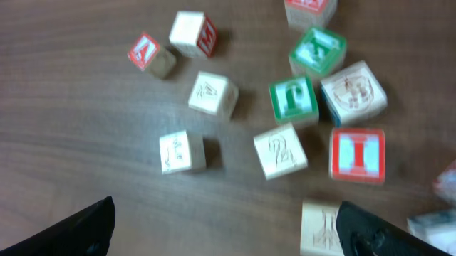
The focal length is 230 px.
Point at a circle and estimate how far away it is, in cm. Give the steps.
Location: (354, 93)
Edges: (351, 77), (356, 112)
Apparent size = sqrt((356 - 351)^2 + (112 - 77)^2) = 35 px
Actual size: about 2.4 cm
Distance = focal length * actual size / apparent size = 230 * 2.4 / 35 = 15.8 cm
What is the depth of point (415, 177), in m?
0.157
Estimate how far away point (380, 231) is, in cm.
6.9
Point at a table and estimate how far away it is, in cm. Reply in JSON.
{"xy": [86, 107], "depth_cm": 28.8}
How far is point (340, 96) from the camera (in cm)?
15.5
